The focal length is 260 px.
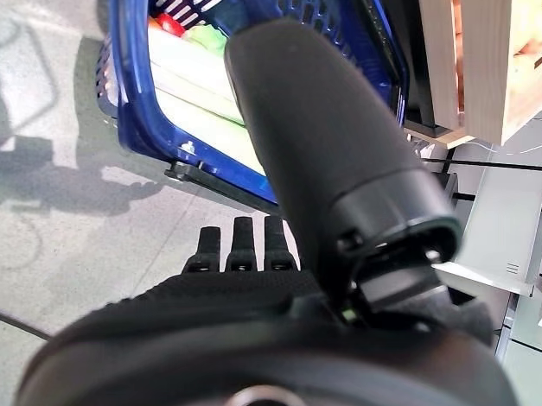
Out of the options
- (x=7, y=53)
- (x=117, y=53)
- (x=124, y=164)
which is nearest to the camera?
(x=117, y=53)

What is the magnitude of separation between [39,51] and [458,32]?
584 mm

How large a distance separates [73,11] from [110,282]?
444 millimetres

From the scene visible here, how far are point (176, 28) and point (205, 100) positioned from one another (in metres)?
0.154

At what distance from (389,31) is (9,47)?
52.8cm

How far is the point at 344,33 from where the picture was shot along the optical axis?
0.395 metres

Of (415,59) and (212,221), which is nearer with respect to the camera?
(415,59)

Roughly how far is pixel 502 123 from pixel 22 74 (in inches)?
27.35

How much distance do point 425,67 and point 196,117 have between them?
1.285 feet

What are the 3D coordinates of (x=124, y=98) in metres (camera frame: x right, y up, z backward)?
(-0.095, 0.068, -0.168)

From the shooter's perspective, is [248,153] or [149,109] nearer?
[149,109]

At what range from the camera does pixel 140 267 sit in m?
0.518

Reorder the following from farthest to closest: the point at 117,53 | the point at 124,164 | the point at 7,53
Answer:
the point at 124,164
the point at 7,53
the point at 117,53

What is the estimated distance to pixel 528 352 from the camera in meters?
1.332

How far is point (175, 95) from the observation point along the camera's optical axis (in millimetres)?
352

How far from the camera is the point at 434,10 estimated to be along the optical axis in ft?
1.165

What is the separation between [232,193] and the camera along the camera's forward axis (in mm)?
253

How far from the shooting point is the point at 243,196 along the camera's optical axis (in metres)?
0.265

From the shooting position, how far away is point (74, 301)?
1.481 feet

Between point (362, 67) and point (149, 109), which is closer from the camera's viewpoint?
point (149, 109)

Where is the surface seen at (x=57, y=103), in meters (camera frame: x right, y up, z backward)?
(-0.319, 0.149, -0.384)

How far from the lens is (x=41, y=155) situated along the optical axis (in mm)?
385

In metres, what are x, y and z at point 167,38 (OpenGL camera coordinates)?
(-0.132, 0.210, -0.329)
